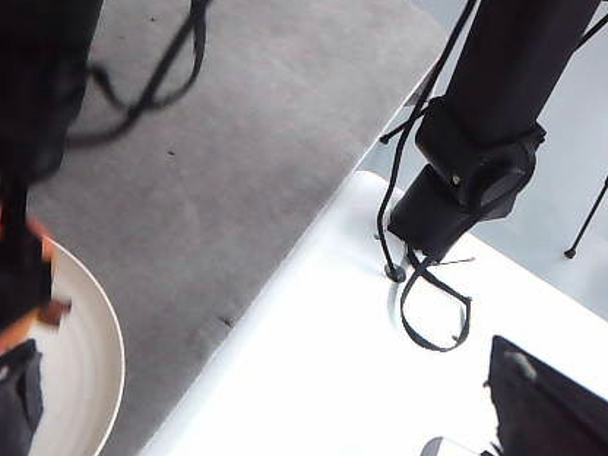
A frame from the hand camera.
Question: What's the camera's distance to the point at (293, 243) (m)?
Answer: The camera is 0.534 m from the point at (293, 243).

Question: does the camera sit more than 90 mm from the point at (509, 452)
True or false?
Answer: True

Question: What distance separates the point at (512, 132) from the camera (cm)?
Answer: It's about 46.5 cm away.

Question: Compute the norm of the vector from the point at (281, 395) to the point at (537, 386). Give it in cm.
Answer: 34.9 cm

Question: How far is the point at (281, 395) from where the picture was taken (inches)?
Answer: Close to 17.4 in.

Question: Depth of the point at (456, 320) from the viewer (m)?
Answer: I'd estimate 0.557 m.

